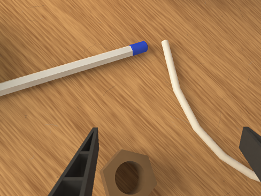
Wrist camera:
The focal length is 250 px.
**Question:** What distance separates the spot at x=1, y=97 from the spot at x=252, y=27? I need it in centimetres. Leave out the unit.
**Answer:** 23.7

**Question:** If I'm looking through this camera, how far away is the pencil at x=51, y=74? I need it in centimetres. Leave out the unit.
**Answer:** 17.6

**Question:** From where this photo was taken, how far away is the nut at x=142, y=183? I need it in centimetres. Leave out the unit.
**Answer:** 16.6

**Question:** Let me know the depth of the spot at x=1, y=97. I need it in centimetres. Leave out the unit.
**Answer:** 17.2

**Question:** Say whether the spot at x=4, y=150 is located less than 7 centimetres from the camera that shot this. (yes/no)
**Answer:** no

